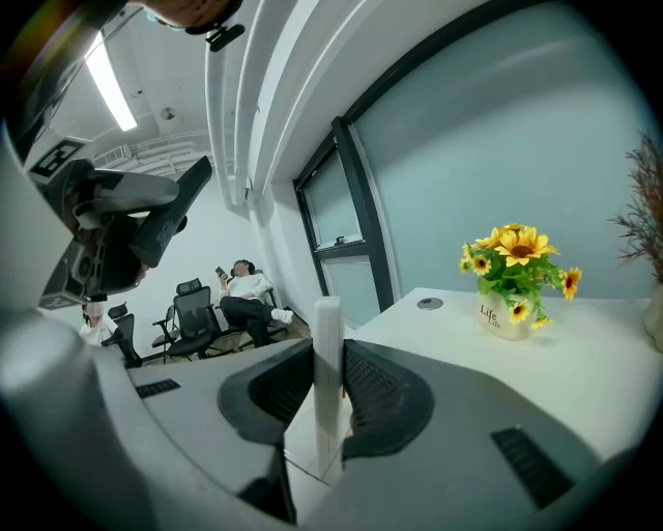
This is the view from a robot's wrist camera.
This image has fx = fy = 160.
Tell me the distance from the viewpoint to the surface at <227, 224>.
About 2210mm.
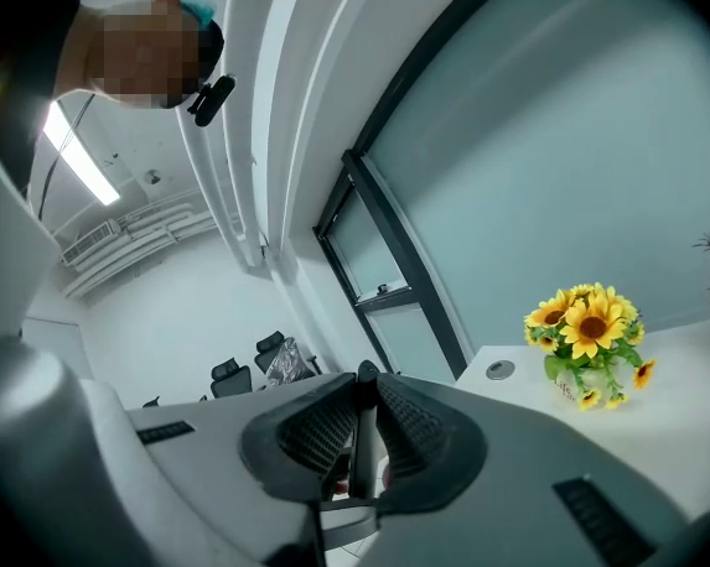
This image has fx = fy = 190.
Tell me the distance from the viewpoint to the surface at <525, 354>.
About 311mm.
